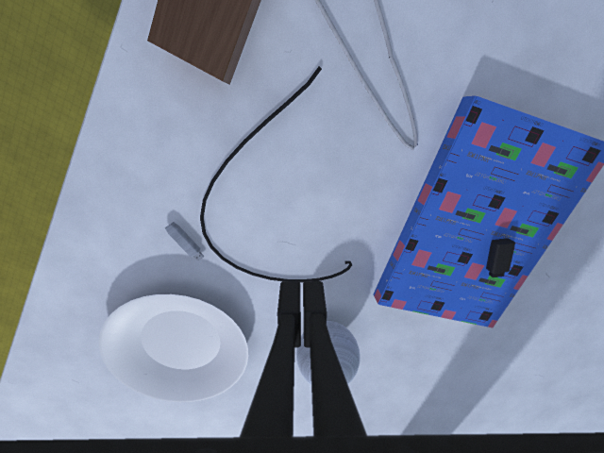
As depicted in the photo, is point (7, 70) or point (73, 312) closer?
point (73, 312)

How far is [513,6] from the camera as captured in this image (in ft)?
0.69

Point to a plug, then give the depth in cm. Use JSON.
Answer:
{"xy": [184, 241], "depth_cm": 26.0}

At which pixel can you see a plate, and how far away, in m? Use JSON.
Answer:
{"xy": [173, 347], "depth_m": 0.314}

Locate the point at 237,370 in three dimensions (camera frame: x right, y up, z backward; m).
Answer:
(-0.073, -0.163, -0.313)

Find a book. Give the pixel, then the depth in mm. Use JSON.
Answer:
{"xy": [483, 203], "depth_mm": 252}

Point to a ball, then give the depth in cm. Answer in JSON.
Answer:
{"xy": [343, 350], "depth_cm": 26.5}

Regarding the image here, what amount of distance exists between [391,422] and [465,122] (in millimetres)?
401

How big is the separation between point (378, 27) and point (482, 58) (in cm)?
8.9

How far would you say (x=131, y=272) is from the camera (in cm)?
27.8

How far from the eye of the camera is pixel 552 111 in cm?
24.2

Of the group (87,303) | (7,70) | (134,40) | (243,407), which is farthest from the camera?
(7,70)

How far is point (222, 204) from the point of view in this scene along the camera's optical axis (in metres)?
0.26

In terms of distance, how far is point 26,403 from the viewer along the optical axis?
0.34 meters

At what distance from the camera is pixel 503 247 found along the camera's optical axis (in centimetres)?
25.9

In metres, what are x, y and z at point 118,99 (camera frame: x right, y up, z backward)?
(-0.145, 0.100, -0.219)

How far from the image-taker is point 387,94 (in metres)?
0.23

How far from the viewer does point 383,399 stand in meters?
0.38

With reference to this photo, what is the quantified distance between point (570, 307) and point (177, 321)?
45.6 cm

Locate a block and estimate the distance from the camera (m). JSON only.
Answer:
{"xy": [204, 32], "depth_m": 0.181}

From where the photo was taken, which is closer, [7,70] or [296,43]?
[296,43]

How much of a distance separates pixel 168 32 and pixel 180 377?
34.1 centimetres
